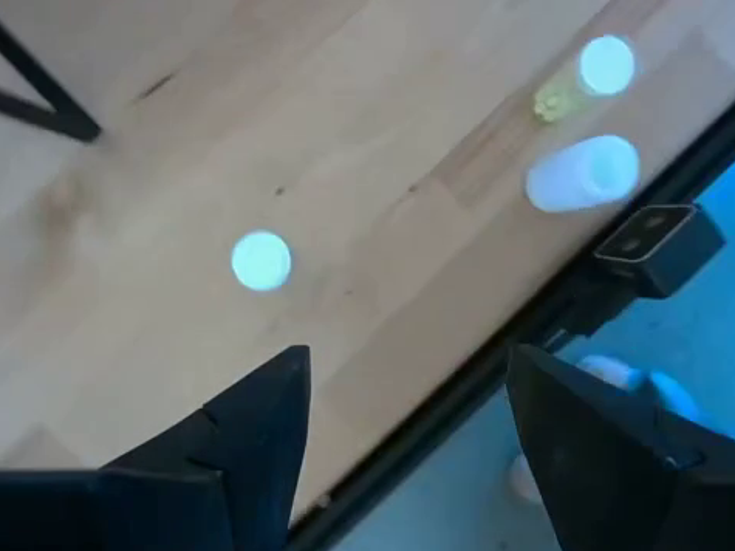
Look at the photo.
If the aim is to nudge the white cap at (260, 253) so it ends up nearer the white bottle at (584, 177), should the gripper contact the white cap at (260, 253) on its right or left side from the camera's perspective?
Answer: left
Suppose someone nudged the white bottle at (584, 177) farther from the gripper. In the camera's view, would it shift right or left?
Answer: right
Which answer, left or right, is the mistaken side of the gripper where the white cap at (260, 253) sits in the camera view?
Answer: right
